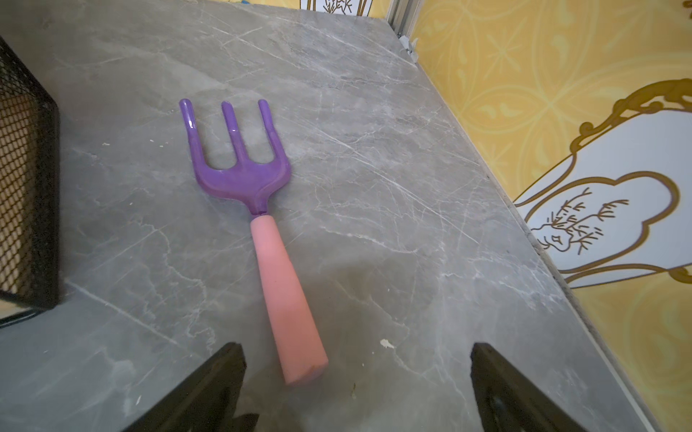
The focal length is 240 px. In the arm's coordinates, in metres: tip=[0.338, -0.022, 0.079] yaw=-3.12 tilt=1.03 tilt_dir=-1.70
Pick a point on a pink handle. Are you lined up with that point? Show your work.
Pink handle: at (296, 336)
Spot straight below the gripper: (327, 363)
Gap right in the image ~ -0.021 m
Gap up in the image ~ 0.011 m
Image right, in the arm's axes = (cos(yaw), sin(yaw)) = (cos(-3.12), sin(-3.12)) = (-1.000, -0.022)
Image up, in the arm's axes = (-sin(yaw), cos(yaw)) = (0.022, -1.000)
Move = gap right * image right + gap up * image up = -0.021 * (-1.000, -0.022) + 0.011 * (0.022, -1.000) = (0.021, -0.011) m
Goal = tip + move = (0.338, -0.022) + (0.021, -0.011) = (0.359, -0.033) m
Distance to move = sqrt(0.021**2 + (-0.011)**2) = 0.024 m
Lined up (within 0.02 m)? 0.024 >= 0.02, so no
